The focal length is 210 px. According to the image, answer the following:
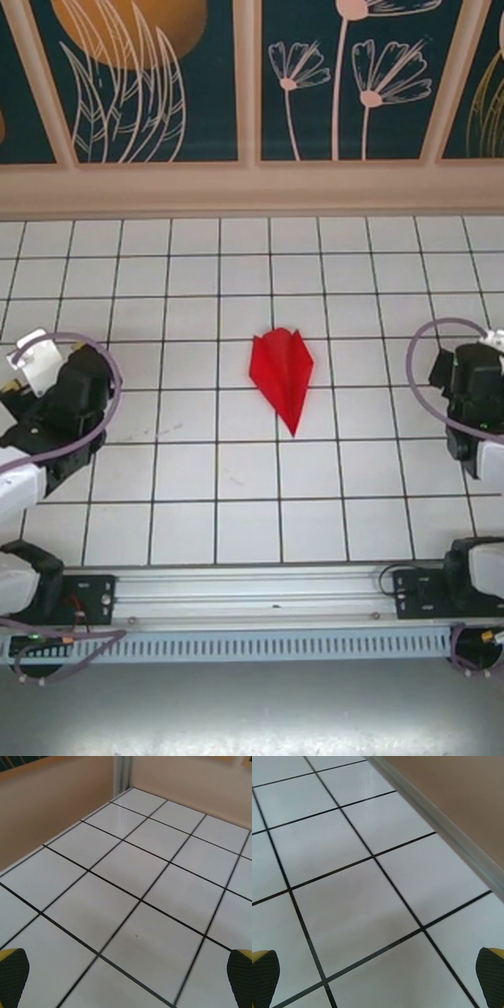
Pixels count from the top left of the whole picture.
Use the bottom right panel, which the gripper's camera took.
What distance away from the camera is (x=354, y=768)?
1.159 ft

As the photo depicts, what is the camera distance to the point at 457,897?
224mm

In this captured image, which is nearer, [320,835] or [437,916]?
[437,916]

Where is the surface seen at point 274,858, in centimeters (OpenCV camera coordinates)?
(-12.0, -2.8, 23.7)

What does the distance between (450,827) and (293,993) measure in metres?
0.262

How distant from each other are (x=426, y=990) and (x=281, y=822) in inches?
10.11

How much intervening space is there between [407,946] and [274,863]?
17.1cm

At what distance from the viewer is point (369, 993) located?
167 millimetres

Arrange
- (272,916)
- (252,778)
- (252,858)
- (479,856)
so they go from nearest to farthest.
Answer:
1. (272,916)
2. (252,858)
3. (479,856)
4. (252,778)

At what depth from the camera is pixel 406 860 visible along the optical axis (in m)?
0.247

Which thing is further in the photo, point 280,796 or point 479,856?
point 280,796

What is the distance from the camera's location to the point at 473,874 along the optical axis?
24.3 centimetres

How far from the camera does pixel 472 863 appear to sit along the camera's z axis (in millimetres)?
252

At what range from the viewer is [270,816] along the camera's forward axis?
27.6 centimetres

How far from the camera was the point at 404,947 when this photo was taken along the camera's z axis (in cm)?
19.0

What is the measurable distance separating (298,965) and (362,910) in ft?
0.248

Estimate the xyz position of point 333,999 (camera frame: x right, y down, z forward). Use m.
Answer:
(-0.035, 0.094, 0.163)

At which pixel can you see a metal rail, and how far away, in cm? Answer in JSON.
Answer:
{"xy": [457, 840], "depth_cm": 26.9}
